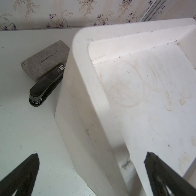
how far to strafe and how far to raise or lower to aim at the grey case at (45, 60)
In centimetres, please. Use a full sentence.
Lining the jaws up with the grey case at (45, 60) requires a translation of 14.9 cm left and 2.8 cm up.

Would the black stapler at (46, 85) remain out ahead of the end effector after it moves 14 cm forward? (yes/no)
yes

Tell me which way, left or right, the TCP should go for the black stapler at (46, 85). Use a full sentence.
The side of the gripper that the black stapler at (46, 85) is on is the left.

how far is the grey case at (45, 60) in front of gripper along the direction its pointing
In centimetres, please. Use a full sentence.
Along the gripper's pointing direction, the grey case at (45, 60) lies ahead of the fingertips by 29.1 cm.

